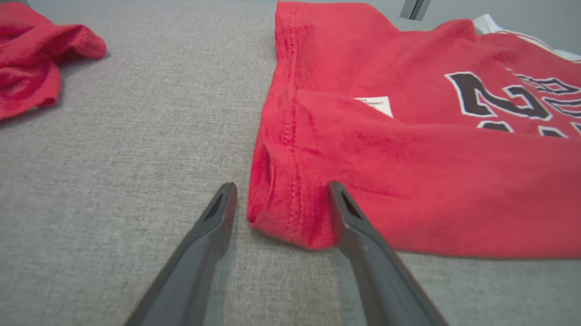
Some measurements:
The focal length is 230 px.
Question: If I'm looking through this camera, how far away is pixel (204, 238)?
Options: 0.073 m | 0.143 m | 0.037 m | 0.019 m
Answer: 0.073 m

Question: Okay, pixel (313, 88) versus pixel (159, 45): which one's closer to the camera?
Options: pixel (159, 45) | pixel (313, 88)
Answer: pixel (313, 88)

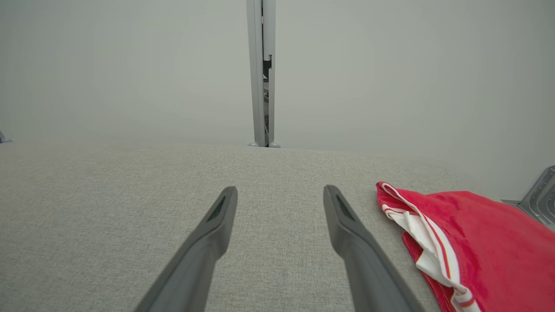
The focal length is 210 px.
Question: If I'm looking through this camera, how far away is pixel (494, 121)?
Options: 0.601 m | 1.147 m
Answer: 0.601 m

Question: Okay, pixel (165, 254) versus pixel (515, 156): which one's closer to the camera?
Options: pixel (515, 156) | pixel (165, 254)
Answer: pixel (165, 254)

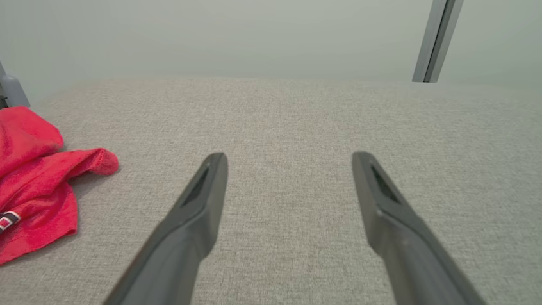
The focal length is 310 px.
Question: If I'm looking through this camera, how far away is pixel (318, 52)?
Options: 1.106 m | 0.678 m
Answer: 0.678 m

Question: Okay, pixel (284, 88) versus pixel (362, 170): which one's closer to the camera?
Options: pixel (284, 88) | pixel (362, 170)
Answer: pixel (362, 170)

